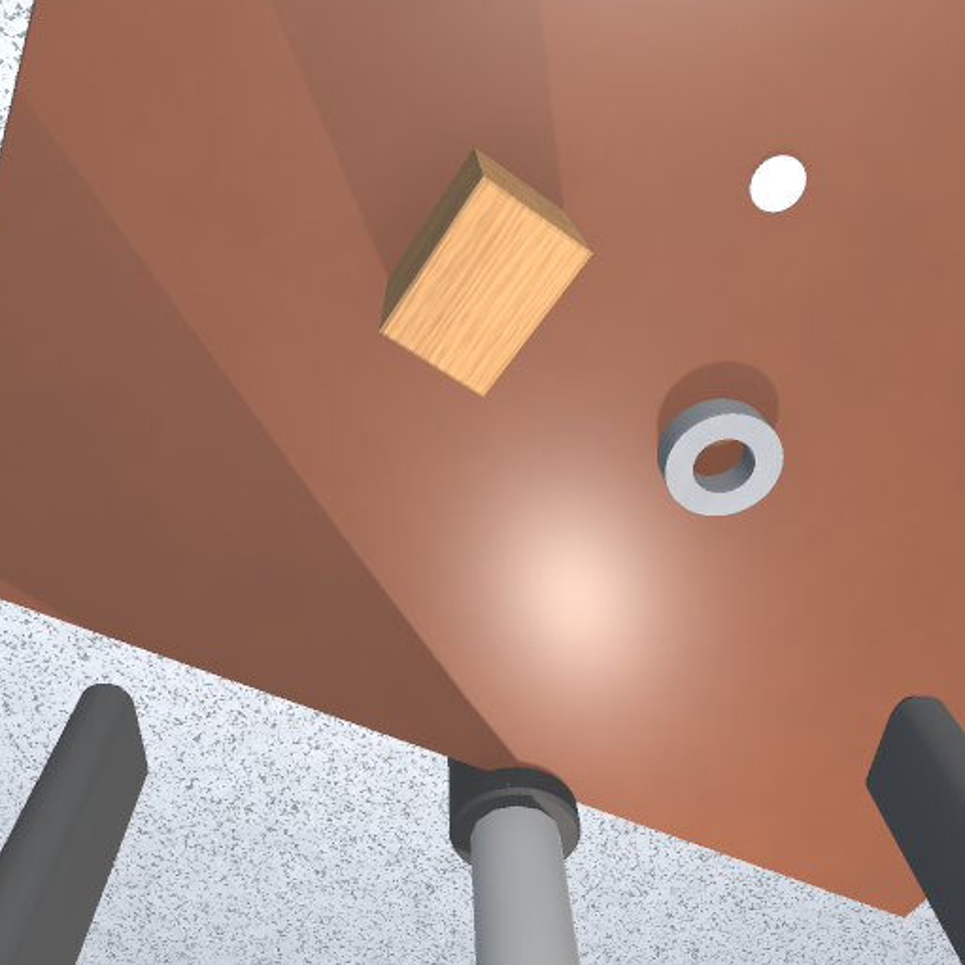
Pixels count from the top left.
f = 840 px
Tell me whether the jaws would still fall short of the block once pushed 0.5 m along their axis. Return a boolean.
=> False
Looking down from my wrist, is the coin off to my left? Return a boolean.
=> False
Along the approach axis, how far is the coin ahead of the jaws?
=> Roughly 0.320 m
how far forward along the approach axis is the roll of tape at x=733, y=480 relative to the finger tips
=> Roughly 0.308 m
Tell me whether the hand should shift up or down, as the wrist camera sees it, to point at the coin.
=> Up
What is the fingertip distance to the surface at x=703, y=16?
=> Roughly 0.348 m
